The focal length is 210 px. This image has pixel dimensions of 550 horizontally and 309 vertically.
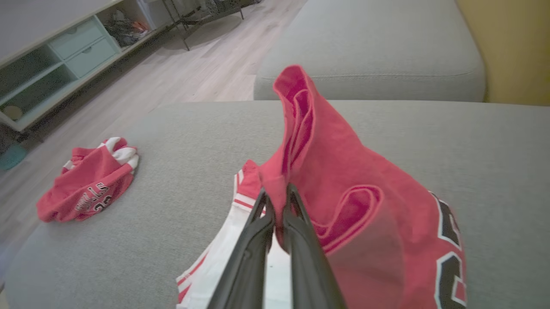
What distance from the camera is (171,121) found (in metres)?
0.474

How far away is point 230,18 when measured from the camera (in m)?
2.328

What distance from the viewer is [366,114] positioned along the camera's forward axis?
33.5 centimetres

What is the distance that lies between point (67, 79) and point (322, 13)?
2.153m

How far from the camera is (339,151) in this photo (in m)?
0.139

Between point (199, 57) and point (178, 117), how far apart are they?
1605mm

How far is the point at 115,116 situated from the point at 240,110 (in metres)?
1.468

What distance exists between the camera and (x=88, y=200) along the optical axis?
32.0 cm

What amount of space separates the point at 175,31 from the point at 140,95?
153.2cm

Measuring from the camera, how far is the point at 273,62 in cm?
59.6

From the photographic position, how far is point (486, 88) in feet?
1.456

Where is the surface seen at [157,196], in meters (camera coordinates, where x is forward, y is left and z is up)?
(0.322, 0.179, -0.037)

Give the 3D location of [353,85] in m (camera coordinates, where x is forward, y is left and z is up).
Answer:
(0.495, -0.184, 0.205)

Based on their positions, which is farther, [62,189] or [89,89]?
[89,89]

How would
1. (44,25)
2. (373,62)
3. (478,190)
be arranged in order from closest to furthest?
(478,190) < (373,62) < (44,25)

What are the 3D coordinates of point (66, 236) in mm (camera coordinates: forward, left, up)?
(330, 338, -105)

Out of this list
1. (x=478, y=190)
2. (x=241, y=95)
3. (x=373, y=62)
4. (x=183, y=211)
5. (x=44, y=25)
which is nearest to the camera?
(x=478, y=190)

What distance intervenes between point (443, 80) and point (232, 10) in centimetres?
247.5

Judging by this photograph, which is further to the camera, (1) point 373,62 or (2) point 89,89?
(2) point 89,89

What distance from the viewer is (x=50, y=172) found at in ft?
3.917

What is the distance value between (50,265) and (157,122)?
0.325m

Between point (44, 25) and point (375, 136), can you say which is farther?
point (44, 25)

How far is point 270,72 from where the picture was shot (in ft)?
1.914
